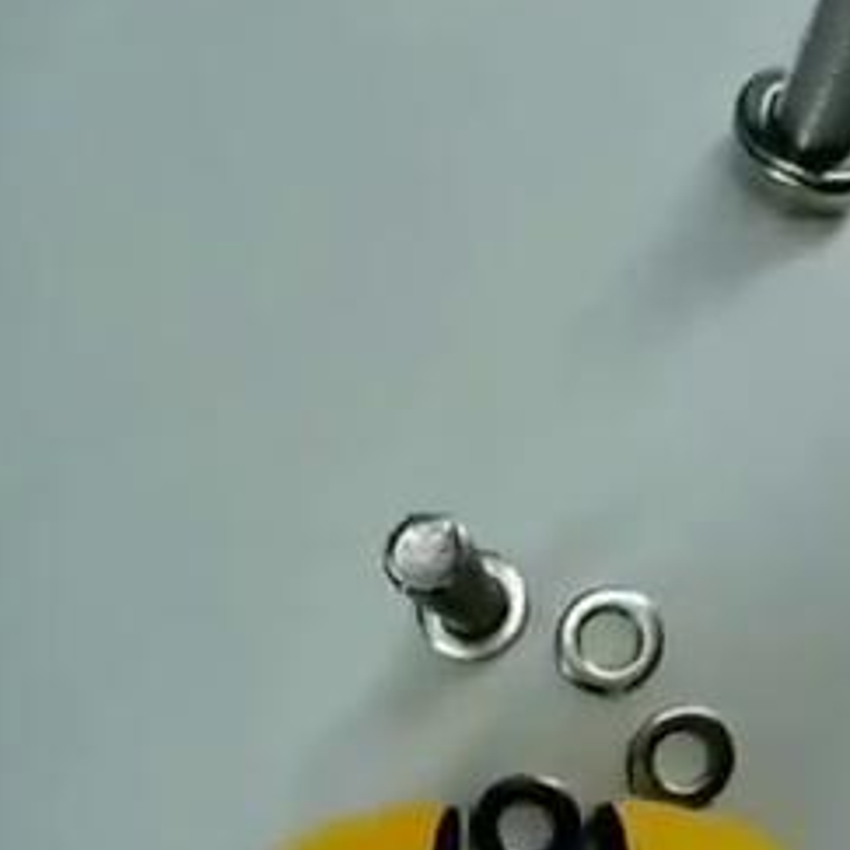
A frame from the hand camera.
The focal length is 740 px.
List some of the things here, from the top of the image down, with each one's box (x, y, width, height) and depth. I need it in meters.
silver metal bolt: [385, 514, 143, 147], 0.114 m
silver metal nut: [556, 588, 109, 108], 0.130 m
silver metal nut: [626, 707, 112, 101], 0.121 m

